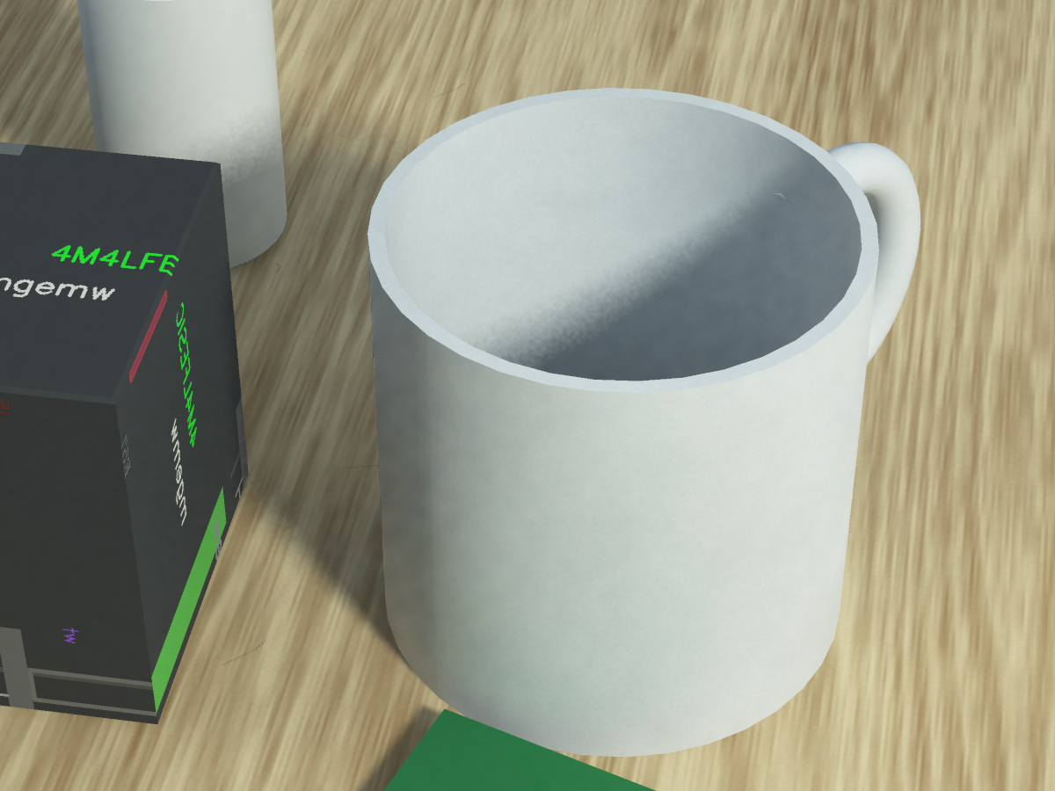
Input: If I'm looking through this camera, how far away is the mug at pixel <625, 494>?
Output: about 44.4 centimeters
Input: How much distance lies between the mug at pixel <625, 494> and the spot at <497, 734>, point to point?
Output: about 6.4 centimeters
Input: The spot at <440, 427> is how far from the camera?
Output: about 45.2 centimeters
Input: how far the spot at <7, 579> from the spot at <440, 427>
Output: about 8.6 centimeters
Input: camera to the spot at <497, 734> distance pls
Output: about 48.3 centimeters
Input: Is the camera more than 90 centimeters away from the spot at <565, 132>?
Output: no
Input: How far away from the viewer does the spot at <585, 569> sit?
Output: about 45.6 centimeters
